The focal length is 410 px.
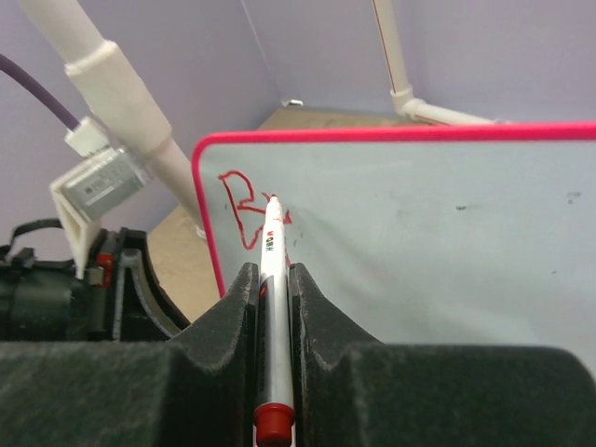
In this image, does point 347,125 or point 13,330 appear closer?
point 13,330

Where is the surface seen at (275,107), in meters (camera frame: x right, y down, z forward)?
(-0.050, -0.247, 0.864)

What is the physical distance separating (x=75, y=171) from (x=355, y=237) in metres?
0.149

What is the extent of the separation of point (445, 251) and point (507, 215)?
0.105ft

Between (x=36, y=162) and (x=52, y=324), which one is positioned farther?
(x=36, y=162)

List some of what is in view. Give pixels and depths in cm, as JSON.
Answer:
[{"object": "white marker", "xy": [273, 234], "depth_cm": 16.8}, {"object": "whiteboard", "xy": [454, 260], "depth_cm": 18.9}]

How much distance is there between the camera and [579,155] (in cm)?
14.9

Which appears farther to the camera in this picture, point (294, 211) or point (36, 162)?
point (36, 162)

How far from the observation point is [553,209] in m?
0.160

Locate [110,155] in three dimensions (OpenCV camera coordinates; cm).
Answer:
(-9.9, -3.6, 20.9)

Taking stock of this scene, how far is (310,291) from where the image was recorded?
0.371 feet

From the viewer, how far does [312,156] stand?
0.691ft

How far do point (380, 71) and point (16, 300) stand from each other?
61.8 centimetres

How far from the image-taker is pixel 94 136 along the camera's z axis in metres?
0.235

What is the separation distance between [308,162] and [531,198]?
10.3 centimetres

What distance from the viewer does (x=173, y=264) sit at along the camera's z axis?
60.1cm

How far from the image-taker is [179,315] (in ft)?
0.925

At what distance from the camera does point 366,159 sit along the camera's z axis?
195 millimetres
